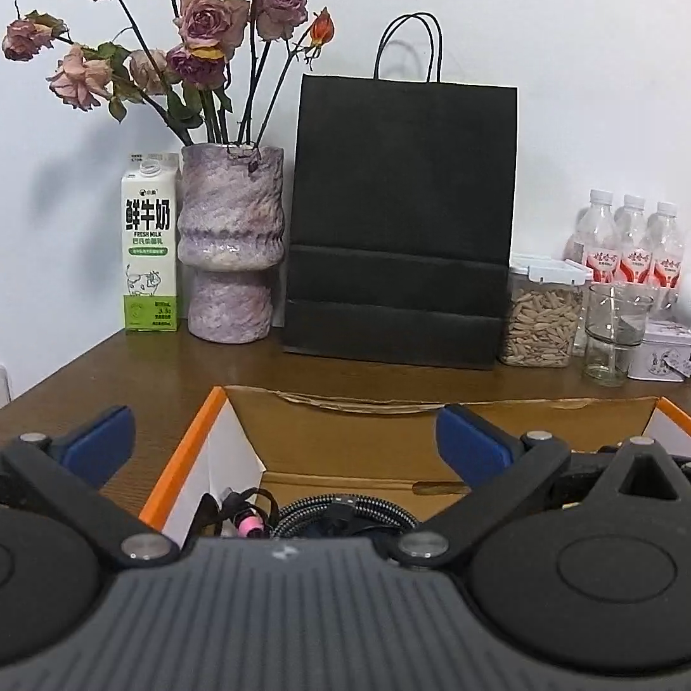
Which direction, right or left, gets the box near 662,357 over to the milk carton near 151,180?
left
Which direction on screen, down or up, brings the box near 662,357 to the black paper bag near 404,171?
up
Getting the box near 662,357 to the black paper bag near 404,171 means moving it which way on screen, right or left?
left
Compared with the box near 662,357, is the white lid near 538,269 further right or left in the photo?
left
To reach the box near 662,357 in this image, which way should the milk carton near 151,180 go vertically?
down
